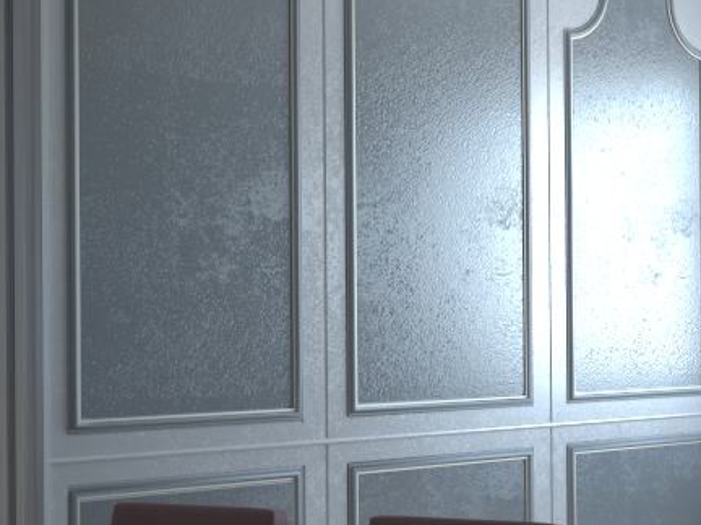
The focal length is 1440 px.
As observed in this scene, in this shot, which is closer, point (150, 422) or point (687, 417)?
point (150, 422)

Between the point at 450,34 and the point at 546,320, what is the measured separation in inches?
44.4

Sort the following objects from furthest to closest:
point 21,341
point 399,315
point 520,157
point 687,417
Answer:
point 687,417
point 520,157
point 399,315
point 21,341

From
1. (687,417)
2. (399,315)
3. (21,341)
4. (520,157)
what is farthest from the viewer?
(687,417)

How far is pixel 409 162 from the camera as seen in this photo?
199 inches

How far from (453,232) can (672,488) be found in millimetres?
1534

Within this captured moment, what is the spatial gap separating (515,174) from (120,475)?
1893mm

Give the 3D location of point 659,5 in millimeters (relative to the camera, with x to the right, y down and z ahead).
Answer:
(1263, -1051, 5839)

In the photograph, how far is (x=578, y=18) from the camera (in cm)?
557

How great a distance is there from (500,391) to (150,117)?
168cm

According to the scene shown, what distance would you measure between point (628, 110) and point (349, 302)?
157 cm

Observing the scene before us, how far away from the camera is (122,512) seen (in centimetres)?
355

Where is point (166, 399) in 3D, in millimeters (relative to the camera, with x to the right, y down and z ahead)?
(-566, 425, 4488)

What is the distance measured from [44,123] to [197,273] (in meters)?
0.66

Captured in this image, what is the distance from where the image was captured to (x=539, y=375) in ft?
17.7

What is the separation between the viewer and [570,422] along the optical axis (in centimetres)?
547

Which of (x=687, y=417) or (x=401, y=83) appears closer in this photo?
(x=401, y=83)

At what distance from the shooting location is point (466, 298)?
520 centimetres

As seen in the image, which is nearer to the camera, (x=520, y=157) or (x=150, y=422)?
(x=150, y=422)

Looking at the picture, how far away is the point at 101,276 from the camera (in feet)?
14.4

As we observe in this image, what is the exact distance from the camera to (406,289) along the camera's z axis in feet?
16.5

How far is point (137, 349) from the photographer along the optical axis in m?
4.44

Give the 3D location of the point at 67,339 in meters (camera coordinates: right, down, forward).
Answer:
(-0.83, 0.23, 4.31)
